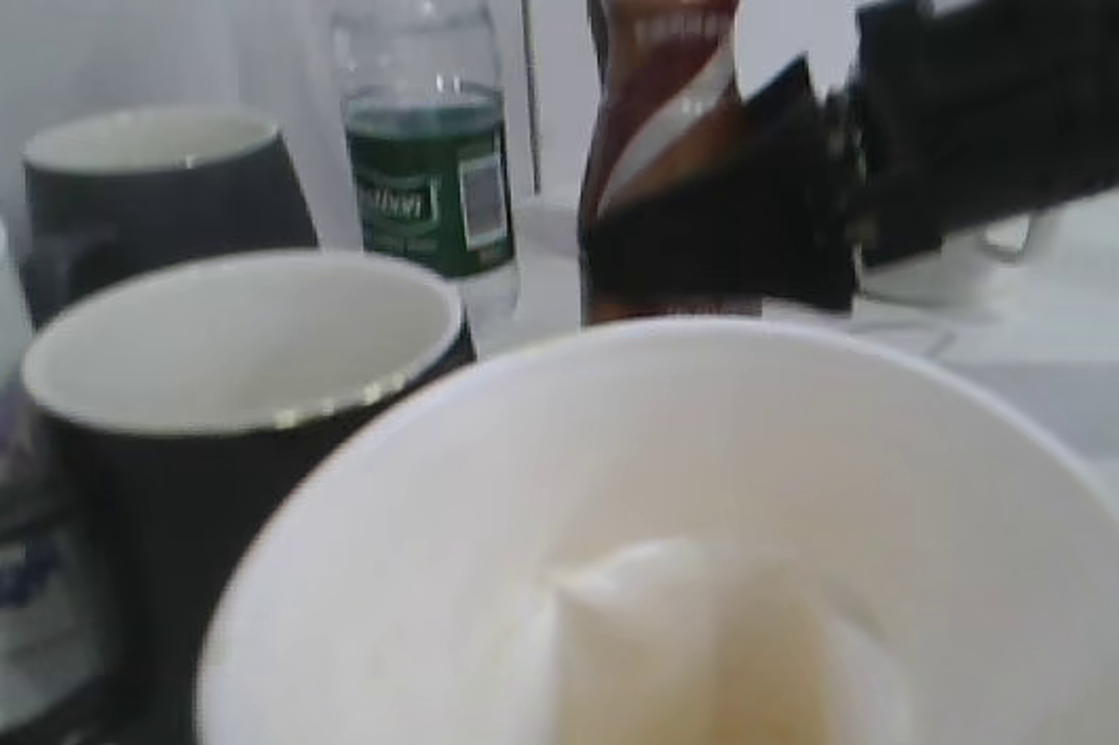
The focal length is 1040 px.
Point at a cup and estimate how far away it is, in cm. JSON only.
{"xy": [205, 380], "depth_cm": 22.3}
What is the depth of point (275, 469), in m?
0.17
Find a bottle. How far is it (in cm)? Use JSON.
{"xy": [416, 62], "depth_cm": 35.3}
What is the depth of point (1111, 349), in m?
0.38
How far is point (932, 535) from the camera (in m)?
0.10
